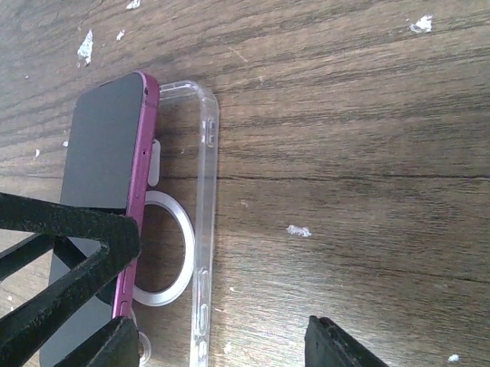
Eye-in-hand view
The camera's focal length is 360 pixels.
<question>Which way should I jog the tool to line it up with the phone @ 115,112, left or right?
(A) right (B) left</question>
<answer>B</answer>
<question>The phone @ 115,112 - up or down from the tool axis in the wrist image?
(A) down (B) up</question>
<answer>B</answer>
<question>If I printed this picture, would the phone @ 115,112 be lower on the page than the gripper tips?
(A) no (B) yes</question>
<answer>A</answer>
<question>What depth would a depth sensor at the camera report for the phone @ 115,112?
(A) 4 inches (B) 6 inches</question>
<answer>B</answer>
